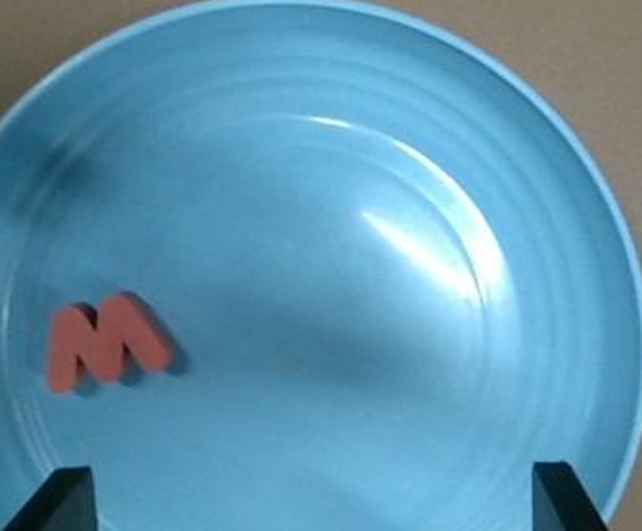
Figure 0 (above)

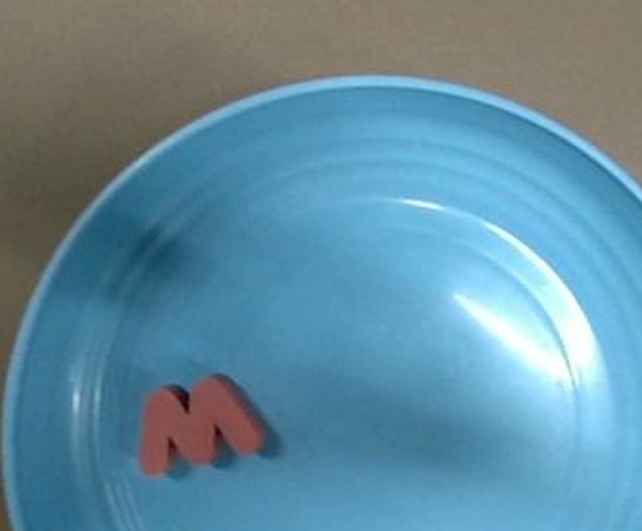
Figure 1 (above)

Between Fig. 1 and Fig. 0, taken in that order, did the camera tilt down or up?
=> down
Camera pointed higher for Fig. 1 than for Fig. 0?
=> yes
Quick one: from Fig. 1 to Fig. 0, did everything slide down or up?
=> up
